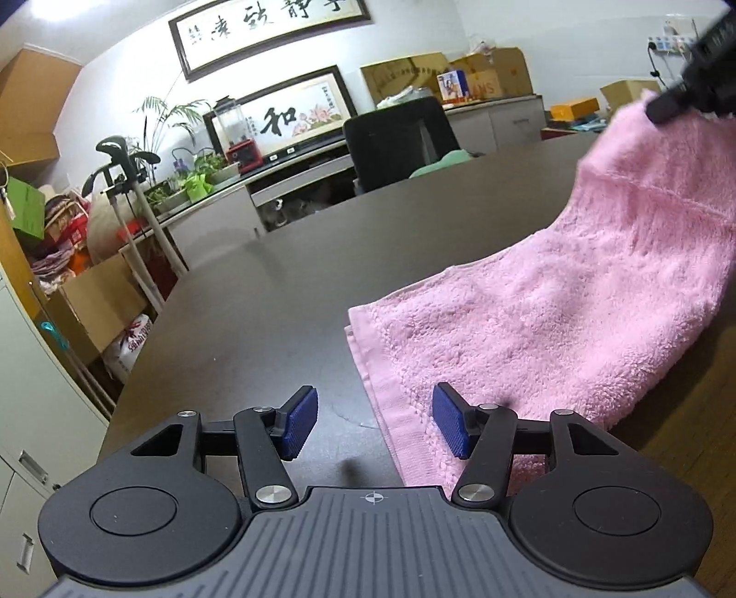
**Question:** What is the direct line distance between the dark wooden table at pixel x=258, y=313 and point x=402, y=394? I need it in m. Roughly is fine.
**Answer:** about 0.2 m

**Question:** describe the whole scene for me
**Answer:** A black gripper with blue-tipped fingers is in the foreground over a dark table, where a pink cloth lies with its far end lifted at the right. Behind the table are an office chair, low cabinets with plants and cardboard boxes, and framed Chinese calligraphy on or against a white wall. Boxes and assorted items are piled up on the left.

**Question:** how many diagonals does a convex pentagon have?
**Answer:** A convex pentagon has five diagonals.

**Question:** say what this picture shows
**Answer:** A wrist-camera view of a gripper at a dark table with a pink towel, one end of which is held up by another dark gripper at the right.

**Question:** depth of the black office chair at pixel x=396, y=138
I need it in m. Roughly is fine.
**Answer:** about 1.3 m

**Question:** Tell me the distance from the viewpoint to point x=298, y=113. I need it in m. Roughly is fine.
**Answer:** about 1.7 m

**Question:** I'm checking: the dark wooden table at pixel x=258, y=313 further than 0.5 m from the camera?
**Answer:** no

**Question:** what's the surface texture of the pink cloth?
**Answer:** Fluffy, like terry towelling

